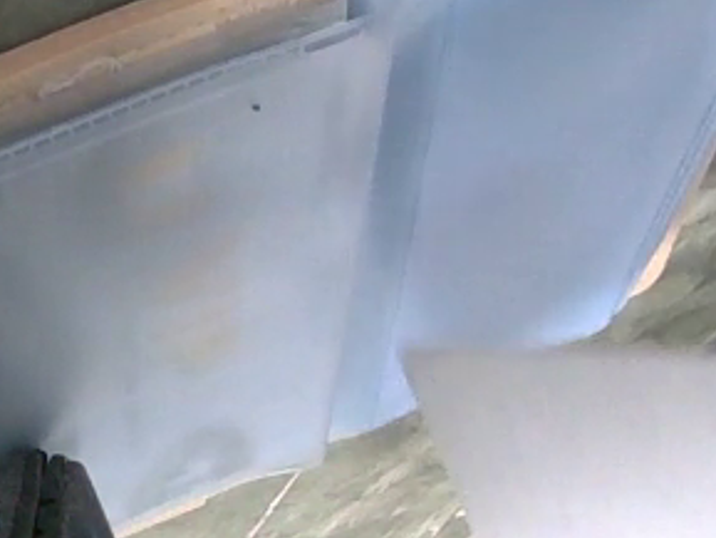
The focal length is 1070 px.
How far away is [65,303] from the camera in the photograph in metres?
0.12

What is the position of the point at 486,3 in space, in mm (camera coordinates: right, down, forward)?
(14, -30, 133)

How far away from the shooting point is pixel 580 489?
0.15 m

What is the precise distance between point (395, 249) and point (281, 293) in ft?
0.06

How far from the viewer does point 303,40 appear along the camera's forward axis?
0.12 metres

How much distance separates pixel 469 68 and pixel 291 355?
0.05 m

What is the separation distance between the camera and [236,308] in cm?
14.3

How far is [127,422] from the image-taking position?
14.7 cm

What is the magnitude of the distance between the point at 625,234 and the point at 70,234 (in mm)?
107

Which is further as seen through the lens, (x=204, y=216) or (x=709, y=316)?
(x=709, y=316)

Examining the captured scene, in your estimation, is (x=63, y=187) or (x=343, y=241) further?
(x=343, y=241)

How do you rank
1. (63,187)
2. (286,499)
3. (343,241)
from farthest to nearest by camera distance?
(286,499)
(343,241)
(63,187)

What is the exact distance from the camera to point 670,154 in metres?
0.18

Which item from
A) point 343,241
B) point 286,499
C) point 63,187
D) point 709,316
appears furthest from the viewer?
point 709,316

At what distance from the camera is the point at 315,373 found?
16.7 centimetres

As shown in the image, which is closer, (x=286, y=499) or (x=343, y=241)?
(x=343, y=241)

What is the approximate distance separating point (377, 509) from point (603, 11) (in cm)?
13.8

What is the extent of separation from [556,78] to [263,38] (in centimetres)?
4.8

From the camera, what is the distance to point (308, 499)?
0.729 feet

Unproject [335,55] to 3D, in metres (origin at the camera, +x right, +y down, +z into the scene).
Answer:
(-0.003, -0.023, 0.124)

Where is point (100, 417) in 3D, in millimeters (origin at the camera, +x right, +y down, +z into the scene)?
(-35, 20, 143)

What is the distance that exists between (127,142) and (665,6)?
7.6 centimetres

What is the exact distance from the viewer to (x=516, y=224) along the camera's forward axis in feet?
0.56
